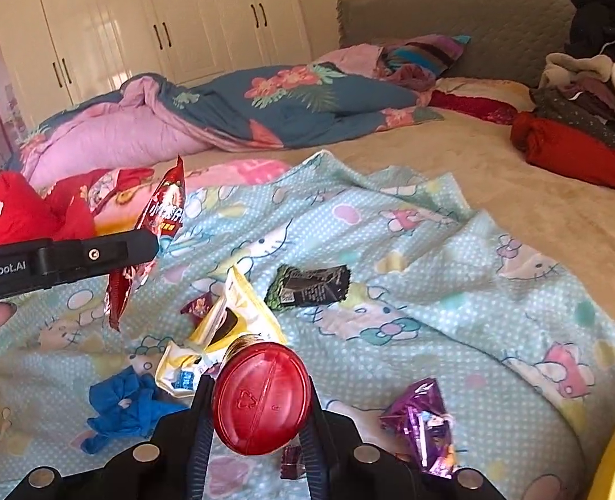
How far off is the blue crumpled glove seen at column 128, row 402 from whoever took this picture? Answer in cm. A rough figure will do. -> 22 centimetres
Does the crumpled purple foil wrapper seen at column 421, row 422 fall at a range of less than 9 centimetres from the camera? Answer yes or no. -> No
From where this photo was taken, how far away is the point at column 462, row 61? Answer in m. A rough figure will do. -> 1.30 metres
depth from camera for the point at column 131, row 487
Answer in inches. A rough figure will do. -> 2 inches
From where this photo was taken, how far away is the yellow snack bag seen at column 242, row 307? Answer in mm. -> 260 millimetres
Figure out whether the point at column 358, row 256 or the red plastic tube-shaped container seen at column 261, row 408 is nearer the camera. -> The red plastic tube-shaped container seen at column 261, row 408
